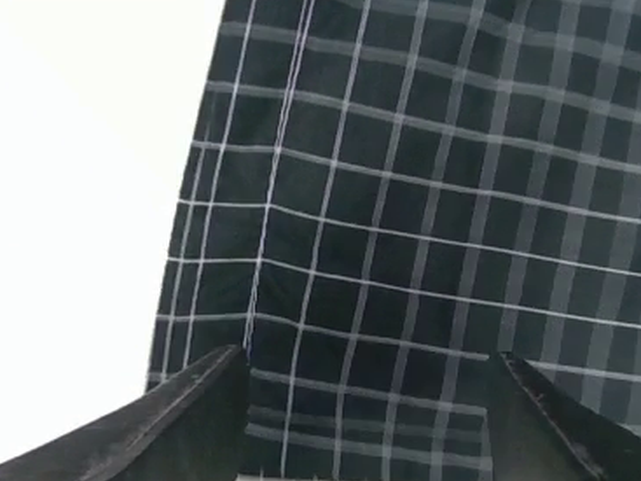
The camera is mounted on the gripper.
- What distance separates the spot at pixel (215, 327) from the camera?
- ~0.204 m
- From the camera's point of view, is the spot at pixel (280, 361) more than 0.1 m away?
- yes
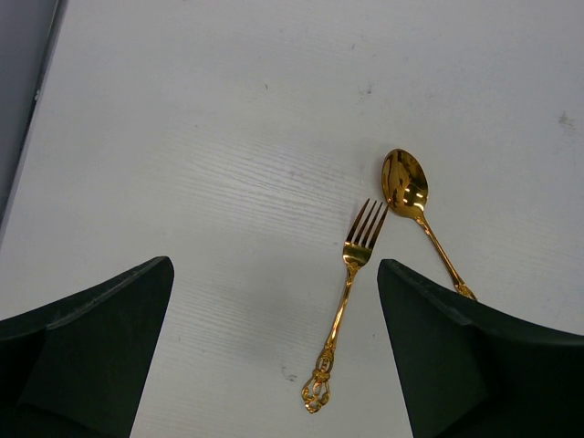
- What distance separates the spot at pixel (252, 340) from the camera?
- ~0.326 m
- From the camera's point of view, is the spot at pixel (69, 177) more than 0.7 m away?
- no
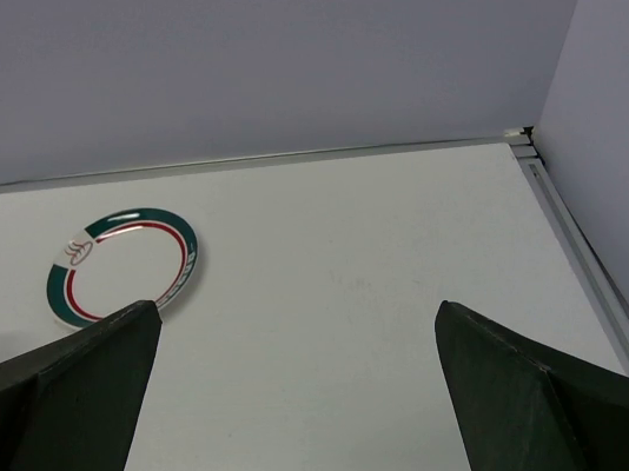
- What distance separates the spot at pixel (472, 198) from the camera?
- ~0.623 m
- From the camera's point of view, is the spot at pixel (141, 444) more than 0.7 m away?
- no
